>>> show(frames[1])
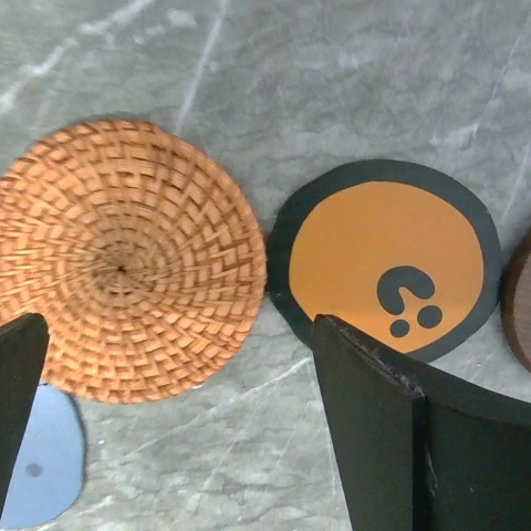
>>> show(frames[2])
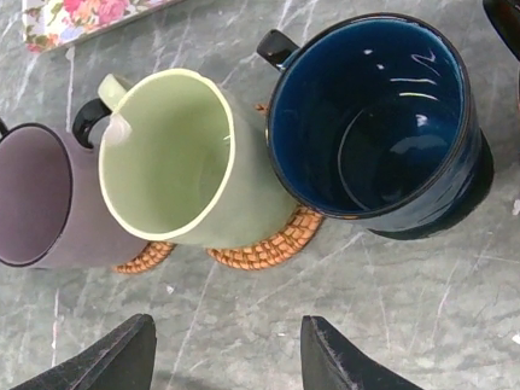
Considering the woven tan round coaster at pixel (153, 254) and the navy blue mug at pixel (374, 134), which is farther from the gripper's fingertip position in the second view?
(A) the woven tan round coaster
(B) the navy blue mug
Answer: (A)
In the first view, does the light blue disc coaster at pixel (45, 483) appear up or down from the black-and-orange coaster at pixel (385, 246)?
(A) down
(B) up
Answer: (A)
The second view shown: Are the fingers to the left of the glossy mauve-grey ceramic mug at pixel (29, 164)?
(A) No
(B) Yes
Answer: (A)
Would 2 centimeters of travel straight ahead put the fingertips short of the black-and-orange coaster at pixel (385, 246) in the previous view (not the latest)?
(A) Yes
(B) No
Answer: (A)
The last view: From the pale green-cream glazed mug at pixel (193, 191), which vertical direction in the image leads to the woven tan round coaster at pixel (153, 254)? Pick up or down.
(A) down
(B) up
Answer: (A)
